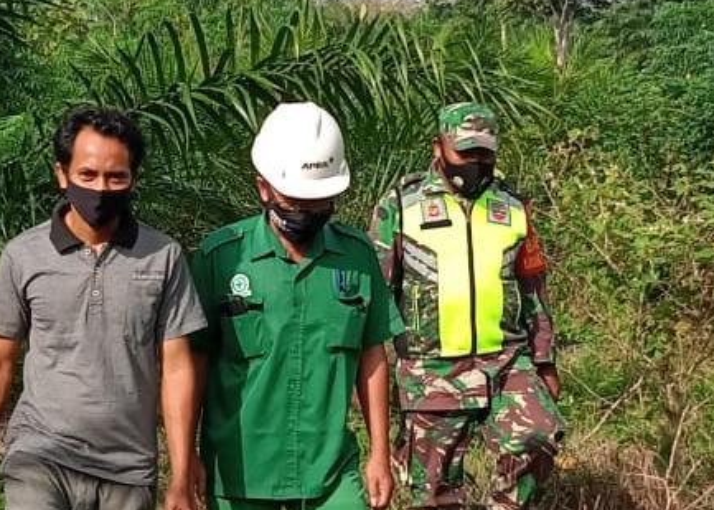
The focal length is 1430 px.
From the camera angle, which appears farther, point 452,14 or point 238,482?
point 452,14

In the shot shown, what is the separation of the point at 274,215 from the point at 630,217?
388 cm

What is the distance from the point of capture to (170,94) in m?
5.64

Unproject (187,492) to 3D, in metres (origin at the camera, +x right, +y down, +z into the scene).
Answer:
(-0.38, 0.53, 3.20)

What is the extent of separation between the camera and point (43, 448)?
10.0ft

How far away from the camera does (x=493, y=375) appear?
4.35 metres

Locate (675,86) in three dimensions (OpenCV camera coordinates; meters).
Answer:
(2.05, -1.08, 9.29)

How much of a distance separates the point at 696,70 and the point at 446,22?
6.71 feet

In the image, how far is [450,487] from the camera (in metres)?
4.32

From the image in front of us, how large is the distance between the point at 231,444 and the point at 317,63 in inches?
108

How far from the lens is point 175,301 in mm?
3164

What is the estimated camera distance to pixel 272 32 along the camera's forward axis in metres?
6.88

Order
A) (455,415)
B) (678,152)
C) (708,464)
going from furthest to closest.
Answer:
(678,152) > (708,464) > (455,415)

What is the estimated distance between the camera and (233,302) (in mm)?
3367

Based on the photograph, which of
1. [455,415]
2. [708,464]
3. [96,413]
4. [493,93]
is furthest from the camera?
[493,93]

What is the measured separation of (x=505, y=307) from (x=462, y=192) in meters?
0.38

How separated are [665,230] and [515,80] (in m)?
1.04

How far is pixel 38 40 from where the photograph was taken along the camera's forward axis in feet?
31.7

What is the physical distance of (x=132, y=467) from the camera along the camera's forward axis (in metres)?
3.11

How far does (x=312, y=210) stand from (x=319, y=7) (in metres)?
3.86

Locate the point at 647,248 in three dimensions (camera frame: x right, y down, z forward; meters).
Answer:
(1.30, -0.03, 6.44)

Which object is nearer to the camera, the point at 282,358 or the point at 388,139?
the point at 282,358
